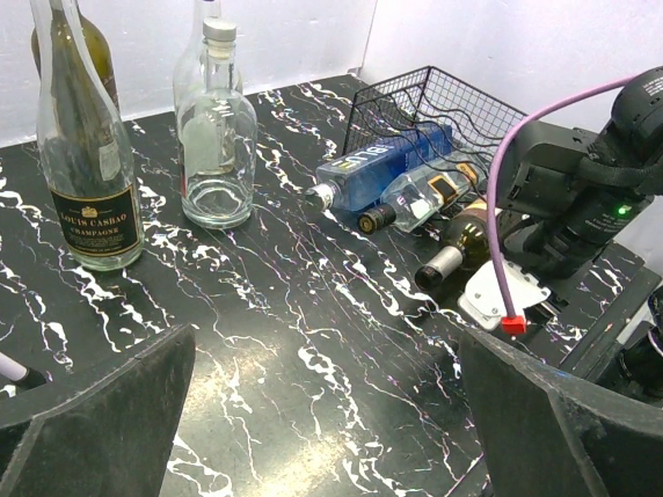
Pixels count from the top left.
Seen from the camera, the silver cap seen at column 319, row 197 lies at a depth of 58cm.
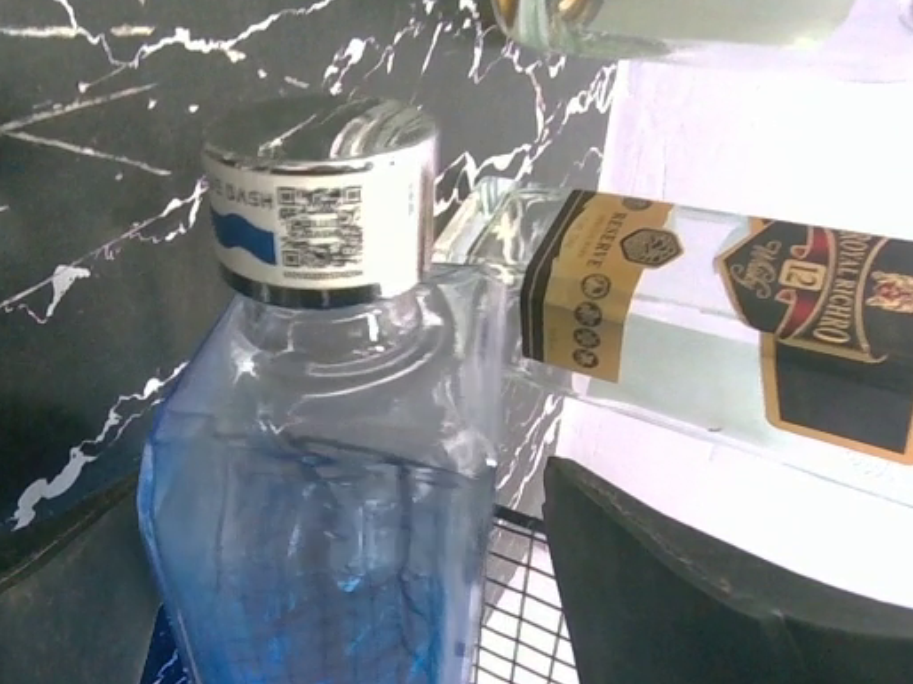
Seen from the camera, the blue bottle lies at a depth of 10cm.
